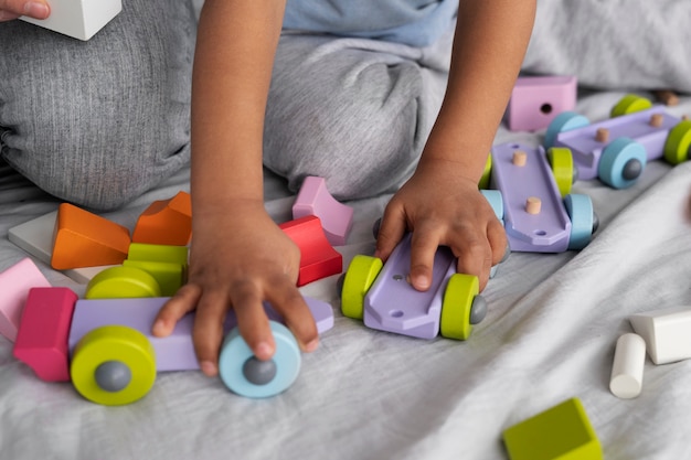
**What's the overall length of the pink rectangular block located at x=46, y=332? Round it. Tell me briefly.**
Around 5 centimetres long.

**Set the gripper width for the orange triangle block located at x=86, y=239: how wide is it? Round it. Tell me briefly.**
Somewhere near 4 centimetres.

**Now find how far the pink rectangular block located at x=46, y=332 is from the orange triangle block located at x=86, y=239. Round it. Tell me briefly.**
About 11 centimetres, straight-line.

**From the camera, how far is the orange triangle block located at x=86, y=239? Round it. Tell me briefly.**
77 centimetres from the camera.

